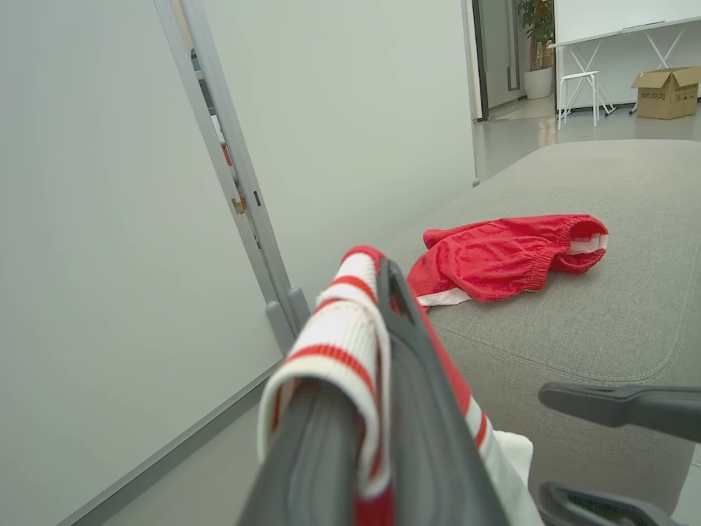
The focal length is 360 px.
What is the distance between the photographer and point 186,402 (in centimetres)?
77.8

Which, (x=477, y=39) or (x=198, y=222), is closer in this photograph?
(x=198, y=222)

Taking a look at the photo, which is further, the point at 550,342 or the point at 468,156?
the point at 468,156

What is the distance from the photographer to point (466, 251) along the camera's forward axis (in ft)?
1.757

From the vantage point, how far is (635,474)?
36.5 centimetres

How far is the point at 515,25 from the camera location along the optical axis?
4325mm

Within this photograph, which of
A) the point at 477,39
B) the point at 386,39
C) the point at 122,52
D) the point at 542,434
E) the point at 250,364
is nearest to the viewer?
the point at 542,434

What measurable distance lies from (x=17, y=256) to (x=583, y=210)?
3.119 feet

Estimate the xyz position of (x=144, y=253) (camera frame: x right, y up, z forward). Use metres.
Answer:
(-0.383, 0.017, 0.676)

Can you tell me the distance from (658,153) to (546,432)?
0.850 metres

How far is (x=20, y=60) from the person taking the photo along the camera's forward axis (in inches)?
20.13

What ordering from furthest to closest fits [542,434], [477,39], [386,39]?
[477,39], [386,39], [542,434]

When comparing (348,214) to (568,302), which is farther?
(348,214)

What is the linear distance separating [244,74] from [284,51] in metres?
0.119

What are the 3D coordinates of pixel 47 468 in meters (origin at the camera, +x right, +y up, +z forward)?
(-0.526, -0.358, 0.621)

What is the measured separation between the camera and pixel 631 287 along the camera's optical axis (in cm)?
44.5

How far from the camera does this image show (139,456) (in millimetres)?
728

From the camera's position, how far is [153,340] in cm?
71.3

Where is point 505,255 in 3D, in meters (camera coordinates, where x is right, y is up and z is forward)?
(0.216, 0.011, 0.493)

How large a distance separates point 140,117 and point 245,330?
0.485 m

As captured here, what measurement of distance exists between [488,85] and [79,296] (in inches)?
184.84

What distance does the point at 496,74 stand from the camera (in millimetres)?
4271

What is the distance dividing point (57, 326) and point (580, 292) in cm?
80.4
